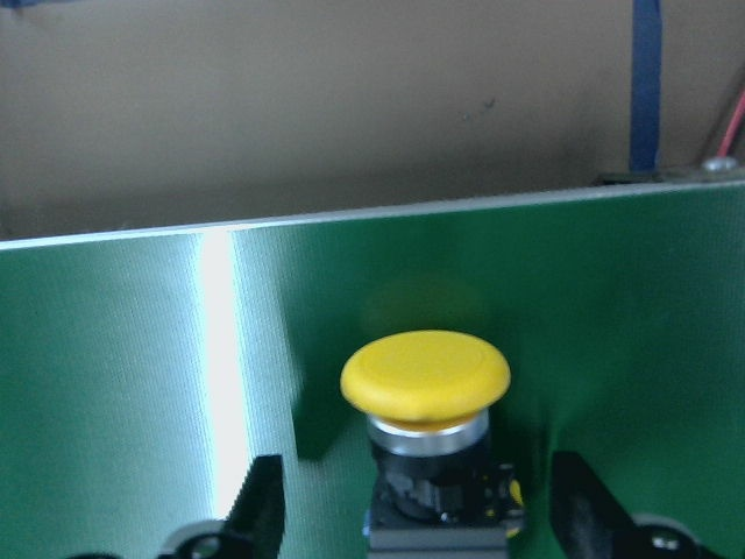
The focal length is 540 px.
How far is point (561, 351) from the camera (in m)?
0.146
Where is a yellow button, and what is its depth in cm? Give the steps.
Pixel: (425, 375)
Edges: (341, 377), (509, 377)
Apparent size = 509 - 341 = 168 px
Real size ~ 4.2 cm
Distance = focal length * real size / apparent size = 540 * 4.2 / 168 = 13.5 cm
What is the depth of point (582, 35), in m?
0.194
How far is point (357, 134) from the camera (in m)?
0.208
